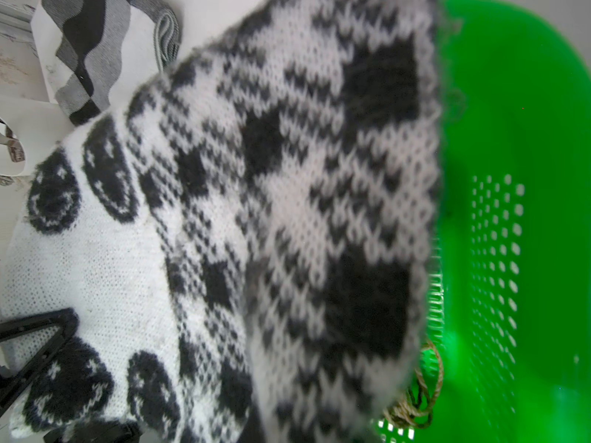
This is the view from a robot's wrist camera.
The surface at (x=233, y=162) sits 0.087 m from the camera.
The image puts the surface at (x=183, y=181) at a depth of 0.097 m.
The distance of the surface at (x=241, y=200) from the surface at (x=177, y=22) is about 0.322 m.
In this image, the depth of the surface at (x=139, y=211) is roughly 0.128 m.
Along the optical axis, the surface at (x=28, y=117) is offset behind the surface at (x=177, y=22) by 0.077 m.
The segment joining the surface at (x=139, y=211) and the surface at (x=214, y=196) has a length of 0.065 m.
